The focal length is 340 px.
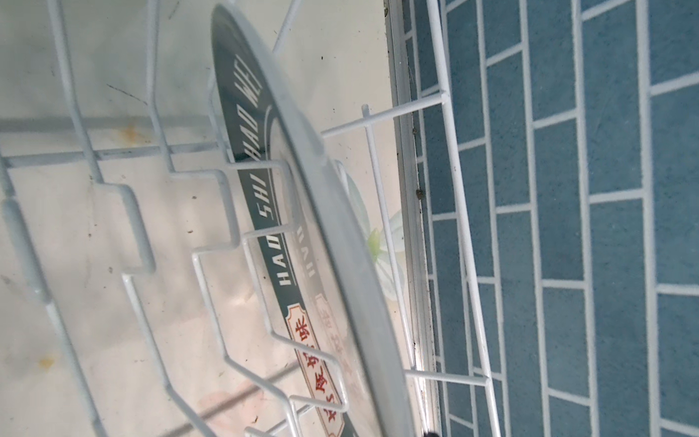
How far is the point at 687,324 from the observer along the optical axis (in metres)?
0.187

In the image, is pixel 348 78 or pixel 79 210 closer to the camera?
pixel 79 210

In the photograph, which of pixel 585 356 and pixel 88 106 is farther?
pixel 585 356

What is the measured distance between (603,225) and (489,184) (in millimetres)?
105

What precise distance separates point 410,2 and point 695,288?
362 mm

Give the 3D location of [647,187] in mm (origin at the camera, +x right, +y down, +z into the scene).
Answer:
(207, -21, 208)

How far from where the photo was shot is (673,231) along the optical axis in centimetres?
19.5

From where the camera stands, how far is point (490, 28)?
30.7cm

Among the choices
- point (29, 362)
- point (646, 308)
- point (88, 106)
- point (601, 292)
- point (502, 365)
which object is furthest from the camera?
point (502, 365)

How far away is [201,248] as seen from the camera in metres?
0.200

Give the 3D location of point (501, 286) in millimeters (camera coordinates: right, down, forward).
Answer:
(146, 61, 302)

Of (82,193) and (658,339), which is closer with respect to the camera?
(82,193)

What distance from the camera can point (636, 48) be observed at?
0.215 m

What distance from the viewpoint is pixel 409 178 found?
377 mm

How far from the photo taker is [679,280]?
19.2 centimetres

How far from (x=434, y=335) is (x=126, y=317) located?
11.66 inches

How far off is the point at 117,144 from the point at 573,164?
291mm

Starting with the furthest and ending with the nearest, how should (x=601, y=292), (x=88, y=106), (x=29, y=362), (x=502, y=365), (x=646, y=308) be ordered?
(x=502, y=365), (x=601, y=292), (x=646, y=308), (x=88, y=106), (x=29, y=362)

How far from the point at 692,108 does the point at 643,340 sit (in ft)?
0.490

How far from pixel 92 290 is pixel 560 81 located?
323 mm

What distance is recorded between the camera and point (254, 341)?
0.705ft

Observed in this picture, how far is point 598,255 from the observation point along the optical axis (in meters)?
0.233

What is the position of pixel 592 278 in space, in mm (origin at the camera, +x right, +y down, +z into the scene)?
(191, 44, 236)
